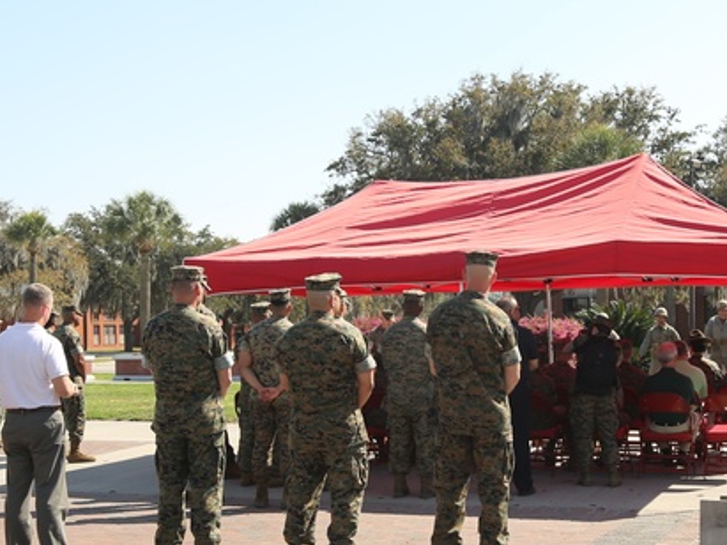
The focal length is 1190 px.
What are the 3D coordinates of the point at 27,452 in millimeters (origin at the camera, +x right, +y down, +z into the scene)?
(-2275, 1218, 8022)

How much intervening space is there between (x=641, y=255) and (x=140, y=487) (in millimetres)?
5635

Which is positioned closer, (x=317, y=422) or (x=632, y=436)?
(x=317, y=422)

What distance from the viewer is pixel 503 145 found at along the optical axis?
4829 cm

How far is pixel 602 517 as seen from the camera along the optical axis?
987 cm

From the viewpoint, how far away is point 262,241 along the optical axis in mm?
14502

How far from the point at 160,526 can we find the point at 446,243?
5809mm

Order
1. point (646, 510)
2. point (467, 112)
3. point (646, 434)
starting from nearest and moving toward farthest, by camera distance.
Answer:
1. point (646, 510)
2. point (646, 434)
3. point (467, 112)

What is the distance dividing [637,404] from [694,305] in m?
27.5

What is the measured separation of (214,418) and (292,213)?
161ft

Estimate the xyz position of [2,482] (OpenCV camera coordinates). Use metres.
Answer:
(-3.97, 2.31, 13.02)

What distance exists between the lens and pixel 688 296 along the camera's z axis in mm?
32749

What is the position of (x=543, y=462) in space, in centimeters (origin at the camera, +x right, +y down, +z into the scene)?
(199, 210, 1304)

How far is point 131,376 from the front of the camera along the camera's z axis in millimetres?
40102

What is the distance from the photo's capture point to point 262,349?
31.7 feet

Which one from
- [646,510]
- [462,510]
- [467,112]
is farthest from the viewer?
[467,112]

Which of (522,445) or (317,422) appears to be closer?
(317,422)

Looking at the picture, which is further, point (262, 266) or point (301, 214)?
point (301, 214)

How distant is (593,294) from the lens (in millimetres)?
44579

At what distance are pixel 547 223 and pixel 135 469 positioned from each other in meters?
5.55

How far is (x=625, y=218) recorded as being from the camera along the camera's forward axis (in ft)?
40.6

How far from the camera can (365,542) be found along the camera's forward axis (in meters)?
8.96

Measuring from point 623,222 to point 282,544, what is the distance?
17.4ft
